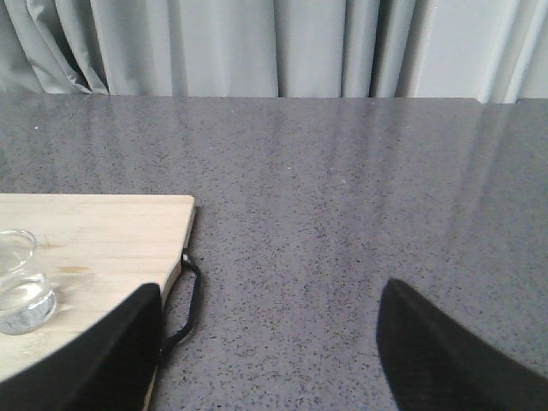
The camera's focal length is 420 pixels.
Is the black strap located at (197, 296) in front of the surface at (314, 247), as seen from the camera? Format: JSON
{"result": true}
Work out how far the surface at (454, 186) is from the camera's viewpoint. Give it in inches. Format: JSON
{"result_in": 20.2}
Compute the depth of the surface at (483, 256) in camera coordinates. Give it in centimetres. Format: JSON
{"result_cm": 40.9}
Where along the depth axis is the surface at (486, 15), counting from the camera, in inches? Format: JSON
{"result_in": 26.4}
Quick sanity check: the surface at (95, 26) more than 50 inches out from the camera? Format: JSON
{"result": false}
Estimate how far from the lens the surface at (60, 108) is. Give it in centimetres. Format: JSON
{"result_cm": 68.1}
